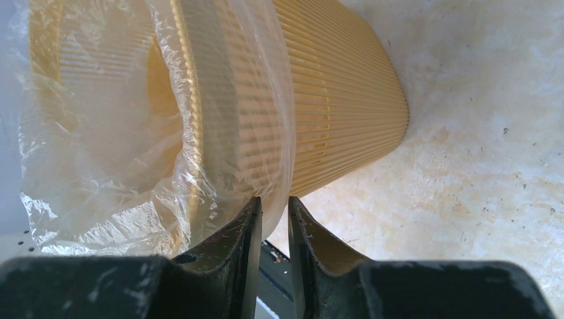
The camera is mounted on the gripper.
1. Taking depth into account, what's the distance between the ribbed bin wall @ column 346, row 100 and the trash bag @ column 100, row 166? In mm, please. Just the number.
175
2. Report the point-to-point distance between the surface at column 42, row 65 and the surface at column 43, row 197. In mm, please. Just the number.
111
3. What distance is the ribbed bin wall @ column 346, row 100 from the camera at? In mm, please. Just the number.
211
4. distance from the surface at column 484, row 95 to the surface at column 109, row 84? In mm, please. Just the number.
350
5. the depth at the surface at column 527, row 102? In mm, please. Just the number.
268
6. Can you tell how far the trash bag @ column 100, row 166 is from the camera? In mm, please. Just the number.
188
